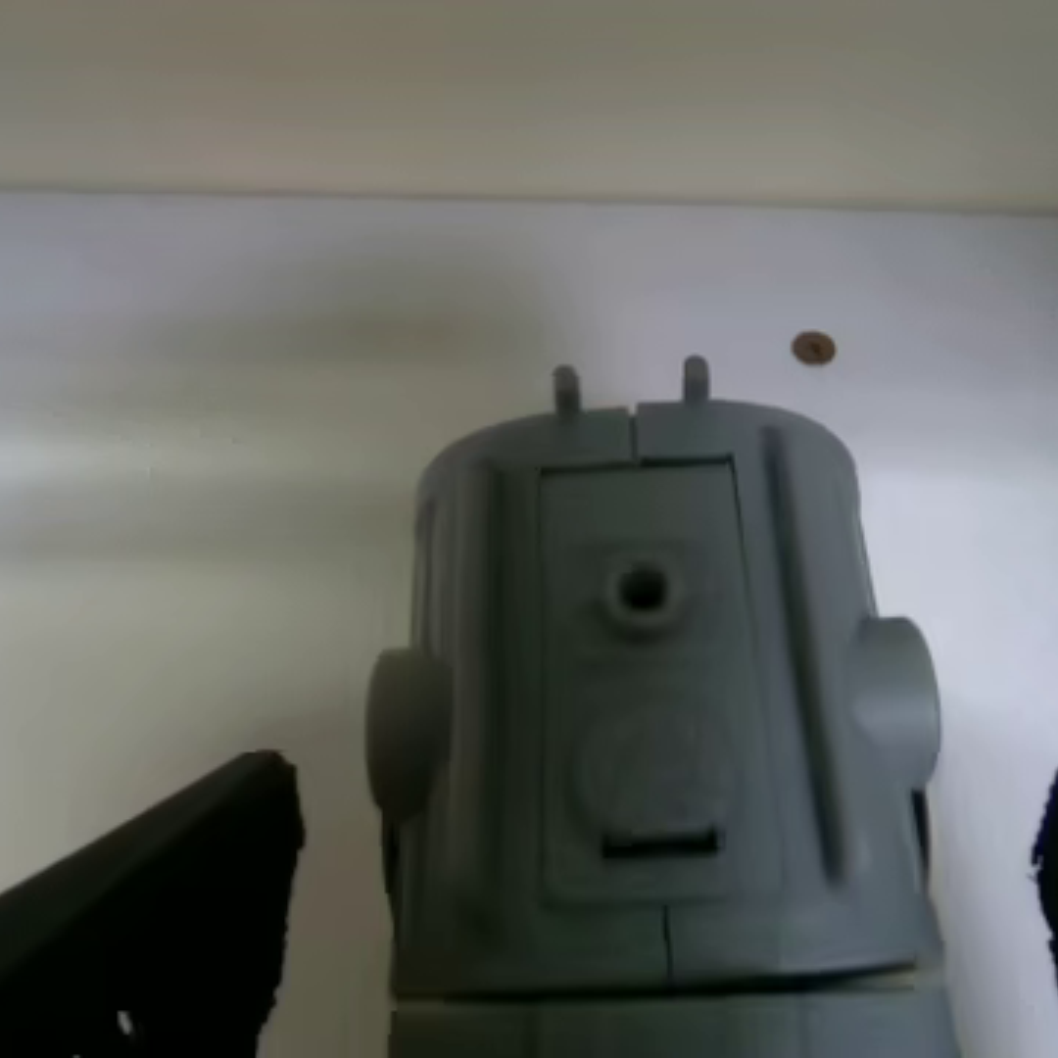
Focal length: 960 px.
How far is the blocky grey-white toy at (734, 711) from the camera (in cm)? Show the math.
Real size ≈ 4.5 cm
Opposite edges: (370, 729), (936, 702)
Apparent size = √((936 - 370)² + (729 - 702)²) = 567 px
Distance from the camera = focal length · real size / apparent size = 960 · 4.5 / 567 = 7.6 cm
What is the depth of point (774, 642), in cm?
7.4
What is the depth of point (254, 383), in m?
0.17
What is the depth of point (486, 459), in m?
0.09
